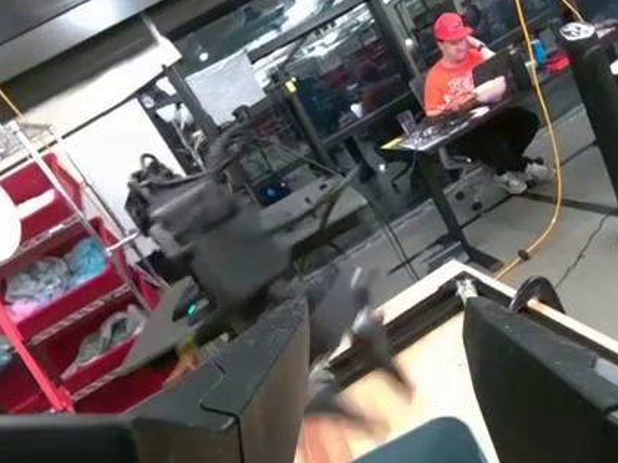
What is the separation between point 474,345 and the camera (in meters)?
0.095

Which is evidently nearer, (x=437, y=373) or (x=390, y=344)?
(x=437, y=373)

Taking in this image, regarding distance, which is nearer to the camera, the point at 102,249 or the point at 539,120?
the point at 102,249

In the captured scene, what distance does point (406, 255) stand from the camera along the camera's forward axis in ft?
10.632

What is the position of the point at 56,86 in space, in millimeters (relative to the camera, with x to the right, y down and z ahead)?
(-1753, -1016, 3476)

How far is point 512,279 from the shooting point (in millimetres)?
2404

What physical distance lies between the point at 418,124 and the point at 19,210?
2.145 m

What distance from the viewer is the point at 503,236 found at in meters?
2.863

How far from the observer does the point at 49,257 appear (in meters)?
2.478

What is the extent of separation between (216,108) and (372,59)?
1343 millimetres

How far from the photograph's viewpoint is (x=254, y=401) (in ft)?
0.209

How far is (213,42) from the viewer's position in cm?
364.9

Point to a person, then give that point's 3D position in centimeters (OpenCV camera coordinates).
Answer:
[466,78], at (98.6, -95.1, 289.7)

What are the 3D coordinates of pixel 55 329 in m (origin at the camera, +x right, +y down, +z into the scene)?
(-1.191, 0.463, 2.343)

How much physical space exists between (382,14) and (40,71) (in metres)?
2.472

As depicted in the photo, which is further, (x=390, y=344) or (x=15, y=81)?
(x=15, y=81)

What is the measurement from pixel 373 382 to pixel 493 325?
0.714 meters

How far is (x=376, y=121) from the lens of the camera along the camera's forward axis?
3.709 metres
